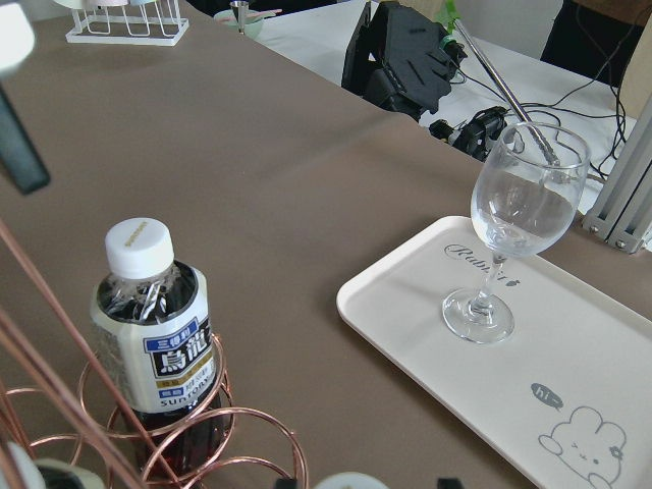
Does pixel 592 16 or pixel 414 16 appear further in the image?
pixel 592 16

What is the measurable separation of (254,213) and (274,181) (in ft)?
0.23

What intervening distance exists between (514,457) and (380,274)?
0.21 meters

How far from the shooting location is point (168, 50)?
3.143 feet

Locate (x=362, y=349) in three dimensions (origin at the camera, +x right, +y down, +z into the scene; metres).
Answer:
(0.032, 0.100, 0.438)

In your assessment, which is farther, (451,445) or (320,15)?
(320,15)

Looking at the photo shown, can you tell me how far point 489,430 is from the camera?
383 mm

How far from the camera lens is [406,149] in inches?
27.68

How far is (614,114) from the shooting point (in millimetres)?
1038

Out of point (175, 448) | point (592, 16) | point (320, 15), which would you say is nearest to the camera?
point (175, 448)

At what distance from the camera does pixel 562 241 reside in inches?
21.74

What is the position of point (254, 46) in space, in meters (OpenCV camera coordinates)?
(-0.154, -0.413, 0.990)

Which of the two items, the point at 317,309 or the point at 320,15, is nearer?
the point at 317,309

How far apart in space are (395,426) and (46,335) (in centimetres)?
33.1

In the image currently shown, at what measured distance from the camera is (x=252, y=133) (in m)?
0.72

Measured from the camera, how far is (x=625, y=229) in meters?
0.53

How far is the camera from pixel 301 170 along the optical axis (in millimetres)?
653

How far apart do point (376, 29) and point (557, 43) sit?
0.74 metres

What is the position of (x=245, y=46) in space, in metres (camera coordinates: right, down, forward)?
(-0.173, -0.413, 0.988)

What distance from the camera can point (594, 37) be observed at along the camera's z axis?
129.1cm

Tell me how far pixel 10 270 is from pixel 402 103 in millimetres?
642

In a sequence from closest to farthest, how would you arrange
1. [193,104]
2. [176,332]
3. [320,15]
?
[176,332] < [193,104] < [320,15]

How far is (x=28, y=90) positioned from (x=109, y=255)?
0.77m
